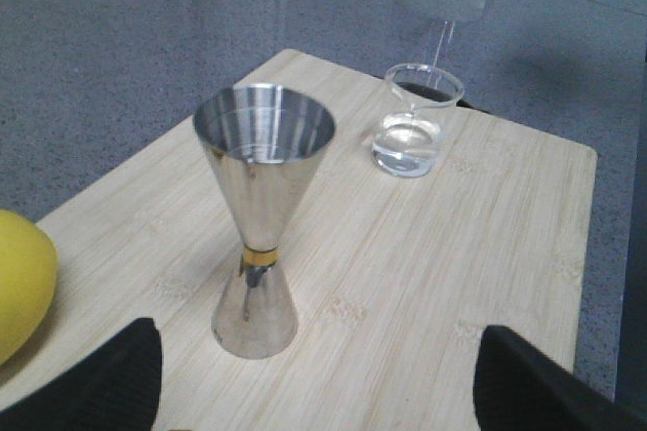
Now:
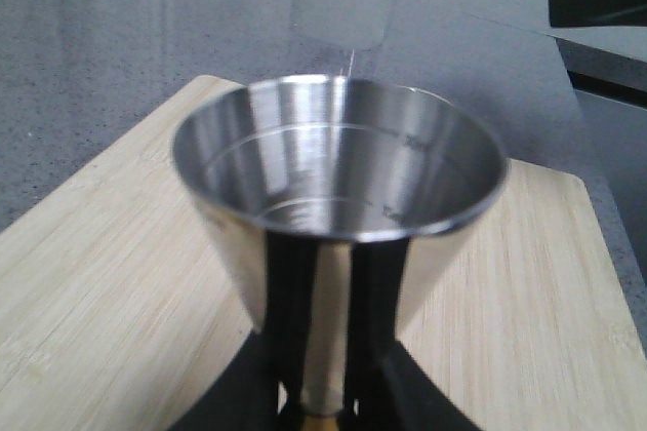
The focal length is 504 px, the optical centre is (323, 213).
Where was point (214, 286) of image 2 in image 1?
hidden
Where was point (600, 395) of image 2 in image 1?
[527, 299]
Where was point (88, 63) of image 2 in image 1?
[206, 37]
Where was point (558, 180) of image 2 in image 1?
[572, 150]
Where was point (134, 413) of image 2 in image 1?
[206, 257]
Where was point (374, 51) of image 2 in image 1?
[447, 29]
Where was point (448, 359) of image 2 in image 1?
[417, 261]
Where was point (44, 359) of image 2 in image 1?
[159, 223]
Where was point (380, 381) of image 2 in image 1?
on the gripper
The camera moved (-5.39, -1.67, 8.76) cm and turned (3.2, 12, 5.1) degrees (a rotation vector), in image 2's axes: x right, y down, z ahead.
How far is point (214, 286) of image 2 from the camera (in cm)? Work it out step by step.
Same point in image 1: hidden, so can't triangulate
Depth by eye ≈ 21.0 cm
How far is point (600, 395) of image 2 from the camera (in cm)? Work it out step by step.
Same point in image 1: (527, 299)
Lens distortion: small
Without the rotation = (527, 299) rotated by (-3.2, -12, -5.1) degrees = (421, 309)
Parallax in x = 421 - 600 = -179 px
Pixels from centre = 421 - 323 = 98 px
Depth = (focal length · move right - pixels from centre · move ahead) / parallax = (504 · (-5.39) - 98 · 8.76) / (-179) = (-2716.56 - 858.48) / (-179) = -3575.04 / (-179) = 20.0 cm
